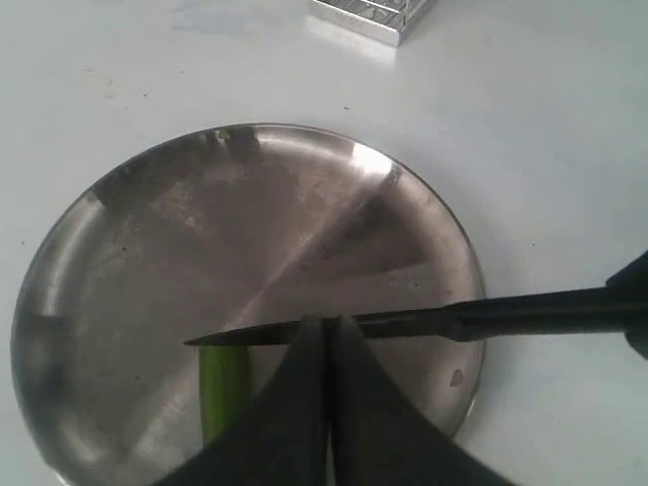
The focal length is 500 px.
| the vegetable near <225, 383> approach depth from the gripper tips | 10.2 centimeters |
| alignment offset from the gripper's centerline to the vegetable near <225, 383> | Left by 5.0 centimeters, down by 8.9 centimeters |
